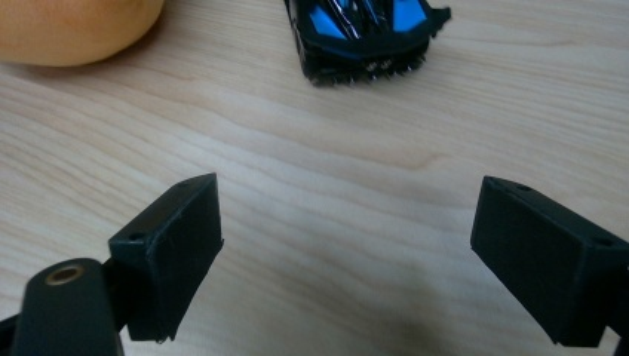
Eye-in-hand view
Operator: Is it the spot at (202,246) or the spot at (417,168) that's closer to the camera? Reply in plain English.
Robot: The spot at (202,246), it seems.
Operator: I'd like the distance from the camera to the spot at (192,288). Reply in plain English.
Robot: Looks like 77 mm.
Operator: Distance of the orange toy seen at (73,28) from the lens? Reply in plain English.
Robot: The camera is 143 mm from the orange toy seen at (73,28).
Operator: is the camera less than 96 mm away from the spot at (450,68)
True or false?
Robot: False.
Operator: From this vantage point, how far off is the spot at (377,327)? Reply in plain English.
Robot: 113 mm from the camera.
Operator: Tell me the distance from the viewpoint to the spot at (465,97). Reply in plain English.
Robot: About 160 mm from the camera.
